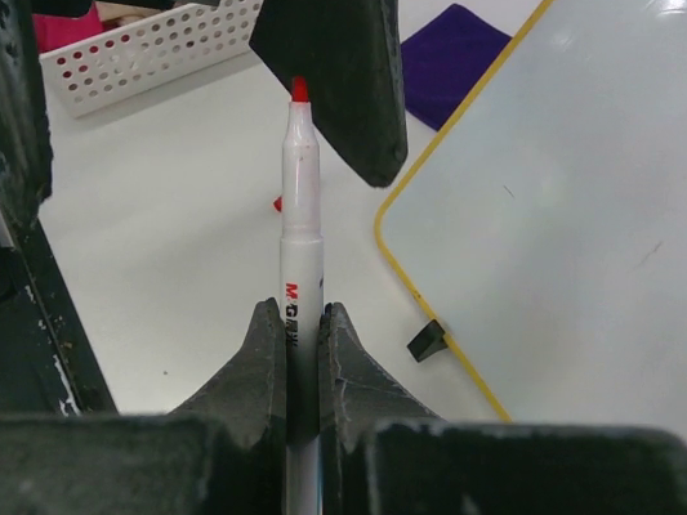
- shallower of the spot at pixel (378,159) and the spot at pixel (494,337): the spot at pixel (378,159)
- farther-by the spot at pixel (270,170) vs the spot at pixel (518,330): 14 cm
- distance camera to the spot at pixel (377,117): 15 cm
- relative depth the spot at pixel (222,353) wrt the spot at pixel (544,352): 6 cm
